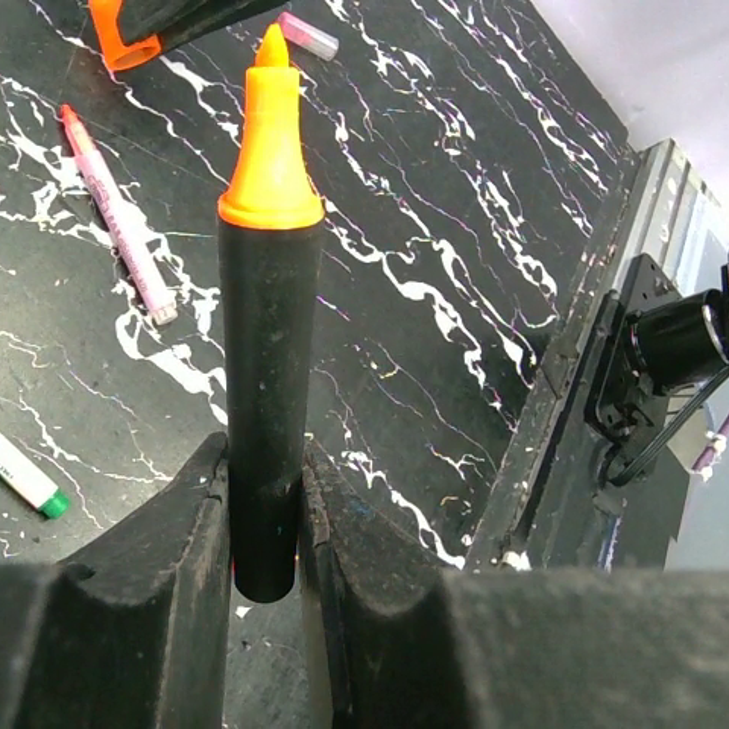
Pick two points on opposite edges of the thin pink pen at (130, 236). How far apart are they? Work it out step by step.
Actual size: about 10.6 cm
Edges: (68, 104), (170, 321)
Size in pixels = sqrt((170 - 68)^2 + (321 - 104)^2) = 240 px
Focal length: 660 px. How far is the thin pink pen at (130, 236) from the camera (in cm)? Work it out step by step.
Distance = focal length * actual size / size in pixels = 660 * 10.6 / 240 = 29.1 cm
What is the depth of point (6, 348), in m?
0.249
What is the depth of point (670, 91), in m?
0.622
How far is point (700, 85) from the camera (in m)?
0.608
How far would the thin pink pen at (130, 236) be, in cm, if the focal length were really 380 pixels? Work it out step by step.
Distance = focal length * actual size / size in pixels = 380 * 10.6 / 240 = 16.8 cm
